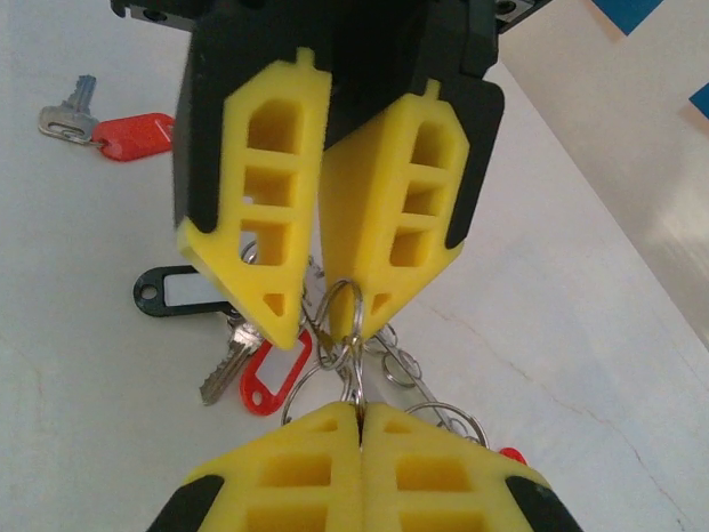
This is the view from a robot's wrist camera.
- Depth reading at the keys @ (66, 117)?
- Around 21.3 cm.
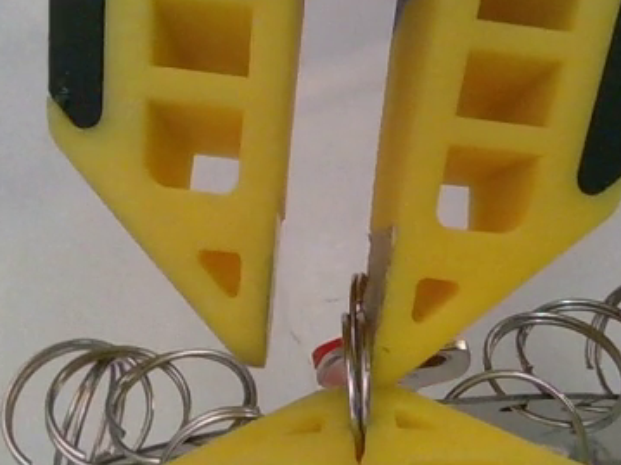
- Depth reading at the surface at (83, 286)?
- Around 30.7 cm.
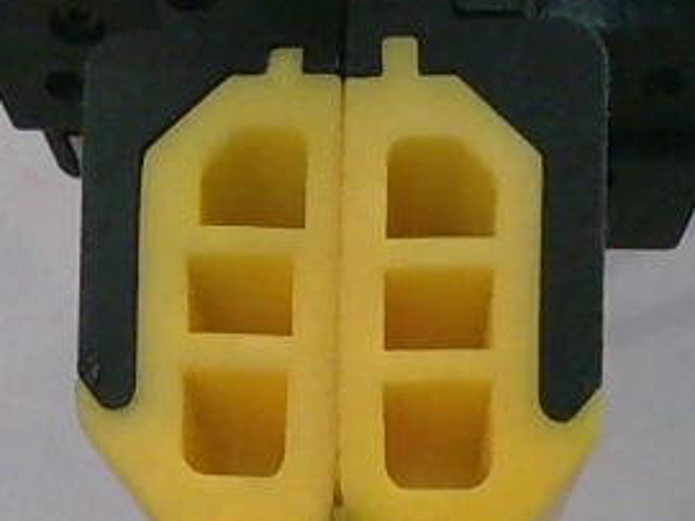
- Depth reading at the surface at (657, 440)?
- Around 29.2 cm.
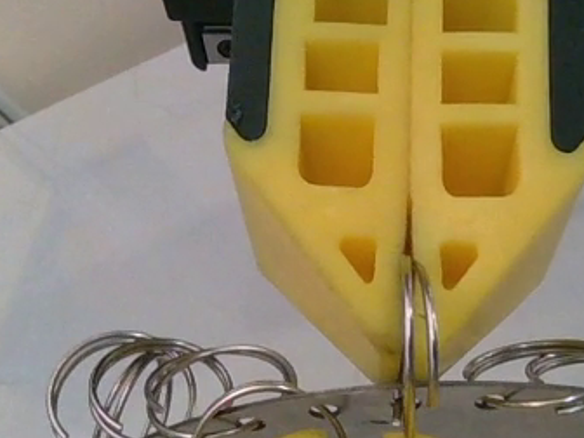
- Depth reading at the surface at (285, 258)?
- Around 10.0 cm.
